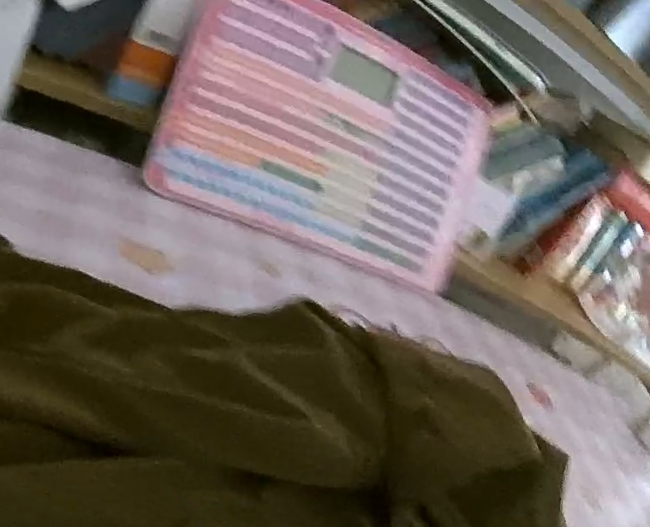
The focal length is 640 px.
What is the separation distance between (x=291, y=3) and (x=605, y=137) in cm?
47.9

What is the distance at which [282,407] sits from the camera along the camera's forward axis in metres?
0.270

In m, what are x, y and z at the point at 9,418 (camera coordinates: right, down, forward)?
(-0.111, 0.053, 0.203)

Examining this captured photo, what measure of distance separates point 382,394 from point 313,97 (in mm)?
306

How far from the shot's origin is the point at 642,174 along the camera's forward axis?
0.734 meters

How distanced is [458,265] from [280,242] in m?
0.220

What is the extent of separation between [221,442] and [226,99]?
33.6 centimetres

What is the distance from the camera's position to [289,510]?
262mm

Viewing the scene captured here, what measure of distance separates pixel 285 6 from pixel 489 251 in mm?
378

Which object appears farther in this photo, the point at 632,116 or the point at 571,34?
the point at 632,116

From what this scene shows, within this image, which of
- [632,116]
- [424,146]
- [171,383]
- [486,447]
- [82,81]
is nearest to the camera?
[171,383]

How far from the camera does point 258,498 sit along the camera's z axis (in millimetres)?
255

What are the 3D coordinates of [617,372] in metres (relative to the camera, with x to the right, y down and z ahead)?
(0.420, 0.130, 0.835)

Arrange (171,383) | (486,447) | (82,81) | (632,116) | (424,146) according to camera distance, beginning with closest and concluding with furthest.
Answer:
(171,383)
(486,447)
(82,81)
(424,146)
(632,116)

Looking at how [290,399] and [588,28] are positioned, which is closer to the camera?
[290,399]

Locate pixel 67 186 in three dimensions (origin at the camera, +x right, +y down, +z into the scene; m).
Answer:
(-0.180, -0.061, 0.432)

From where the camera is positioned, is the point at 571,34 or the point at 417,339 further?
the point at 571,34

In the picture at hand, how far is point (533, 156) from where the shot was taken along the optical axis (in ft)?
2.301

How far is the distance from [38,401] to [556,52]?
2.207 feet

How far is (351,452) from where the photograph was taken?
28.6cm

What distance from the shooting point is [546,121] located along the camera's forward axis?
710 millimetres

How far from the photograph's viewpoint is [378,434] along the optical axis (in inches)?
12.01

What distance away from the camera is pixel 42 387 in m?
0.217
